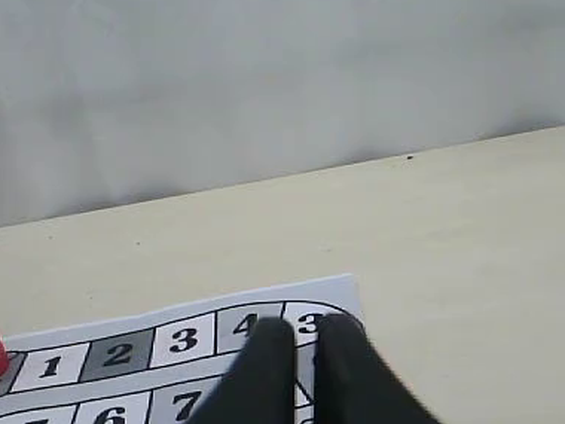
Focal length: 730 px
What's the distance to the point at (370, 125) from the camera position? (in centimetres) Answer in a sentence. Seen from the camera, the point at (370, 125) lies at a depth of 72.7 centimetres.
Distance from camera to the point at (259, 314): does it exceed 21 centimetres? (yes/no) Yes.
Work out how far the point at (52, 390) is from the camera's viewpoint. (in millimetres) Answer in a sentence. Seen from the camera, the point at (52, 390) lies at a depth of 484 millimetres.
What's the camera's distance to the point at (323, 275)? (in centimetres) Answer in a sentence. The depth of the point at (323, 275) is 55.4 centimetres.
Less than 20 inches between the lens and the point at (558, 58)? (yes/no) No.
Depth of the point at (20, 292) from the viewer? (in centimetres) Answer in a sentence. In camera coordinates, the point at (20, 292) has a depth of 61.0 centimetres.
